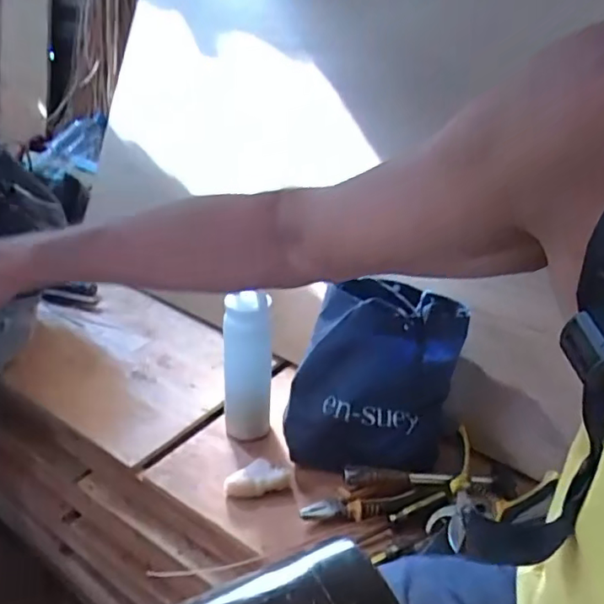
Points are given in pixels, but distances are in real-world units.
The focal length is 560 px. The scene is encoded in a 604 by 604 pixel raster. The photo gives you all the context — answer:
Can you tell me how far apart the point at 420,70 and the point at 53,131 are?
3.627 ft

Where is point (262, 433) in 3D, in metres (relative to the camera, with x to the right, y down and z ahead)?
(-0.058, 0.193, 0.826)

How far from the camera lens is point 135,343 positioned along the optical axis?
3.294 ft

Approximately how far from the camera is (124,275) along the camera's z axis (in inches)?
18.11

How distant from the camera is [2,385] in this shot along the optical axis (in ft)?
3.040

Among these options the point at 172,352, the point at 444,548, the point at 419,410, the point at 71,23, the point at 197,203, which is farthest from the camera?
the point at 71,23

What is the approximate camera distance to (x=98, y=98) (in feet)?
5.007

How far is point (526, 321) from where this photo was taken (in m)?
0.768

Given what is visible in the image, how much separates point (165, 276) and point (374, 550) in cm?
42.5

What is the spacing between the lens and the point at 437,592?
0.491 m

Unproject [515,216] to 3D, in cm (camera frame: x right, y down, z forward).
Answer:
(11.2, -4.5, 29.3)

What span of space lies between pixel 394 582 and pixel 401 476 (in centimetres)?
22.6

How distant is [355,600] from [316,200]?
311 millimetres

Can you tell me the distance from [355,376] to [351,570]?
0.292m

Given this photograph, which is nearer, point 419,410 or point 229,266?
point 229,266

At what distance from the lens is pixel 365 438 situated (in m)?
0.736

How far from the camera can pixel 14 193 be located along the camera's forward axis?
880 mm

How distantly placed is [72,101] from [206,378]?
3.147ft

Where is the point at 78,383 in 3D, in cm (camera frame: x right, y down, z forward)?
(-36.7, 13.3, 92.0)

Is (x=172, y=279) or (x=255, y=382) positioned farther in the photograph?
(x=255, y=382)

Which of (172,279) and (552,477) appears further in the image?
(552,477)

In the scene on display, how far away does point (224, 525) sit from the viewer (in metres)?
0.689

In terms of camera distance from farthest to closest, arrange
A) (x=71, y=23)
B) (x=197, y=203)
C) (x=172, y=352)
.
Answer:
(x=71, y=23) > (x=172, y=352) > (x=197, y=203)
